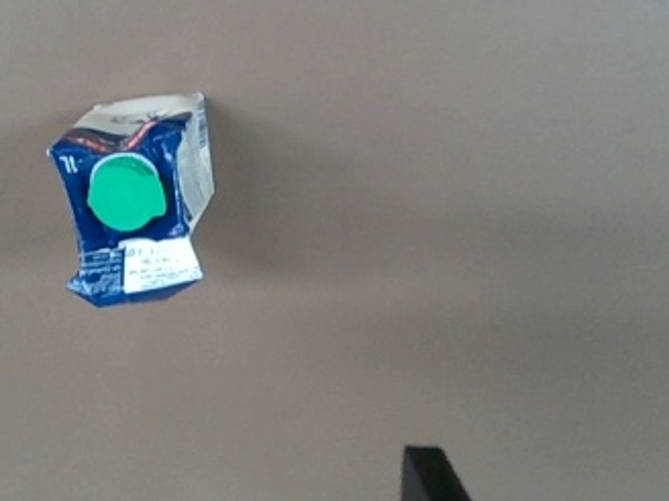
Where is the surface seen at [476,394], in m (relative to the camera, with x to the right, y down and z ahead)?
(0.101, 0.104, 0.609)

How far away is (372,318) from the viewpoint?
0.58 metres

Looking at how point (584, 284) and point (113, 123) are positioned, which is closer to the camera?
point (113, 123)

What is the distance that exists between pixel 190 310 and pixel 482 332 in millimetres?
211

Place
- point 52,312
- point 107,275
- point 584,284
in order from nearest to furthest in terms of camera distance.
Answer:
point 107,275 < point 52,312 < point 584,284

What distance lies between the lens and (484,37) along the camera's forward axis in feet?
1.76

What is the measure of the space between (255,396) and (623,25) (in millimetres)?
363

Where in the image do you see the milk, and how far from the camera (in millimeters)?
(133,200), 334 millimeters

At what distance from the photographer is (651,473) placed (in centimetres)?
64.5

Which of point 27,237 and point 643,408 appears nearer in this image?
point 27,237

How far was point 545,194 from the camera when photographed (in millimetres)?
572

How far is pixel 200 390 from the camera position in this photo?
0.58m

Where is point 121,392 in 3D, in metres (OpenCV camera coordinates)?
(-0.157, 0.104, 0.574)

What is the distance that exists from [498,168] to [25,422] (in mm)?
388

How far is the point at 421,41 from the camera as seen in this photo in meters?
0.53

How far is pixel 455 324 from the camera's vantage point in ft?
1.94

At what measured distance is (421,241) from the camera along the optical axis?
0.57m

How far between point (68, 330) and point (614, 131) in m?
0.41
